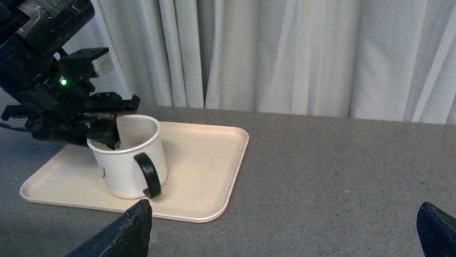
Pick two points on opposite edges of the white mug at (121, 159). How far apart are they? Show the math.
Actual size: about 8.1 cm
Endpoints: (98, 163), (163, 152)
Size in pixels = sqrt((163 - 98)^2 + (163 - 152)^2) = 66 px
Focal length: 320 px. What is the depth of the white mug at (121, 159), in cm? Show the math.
Distance = focal length * actual size / size in pixels = 320 * 8.1 / 66 = 39.3 cm
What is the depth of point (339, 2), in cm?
52.9
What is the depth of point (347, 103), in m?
0.630
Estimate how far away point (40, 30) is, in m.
0.297
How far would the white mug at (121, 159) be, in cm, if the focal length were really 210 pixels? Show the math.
Distance = focal length * actual size / size in pixels = 210 * 8.1 / 66 = 25.8 cm
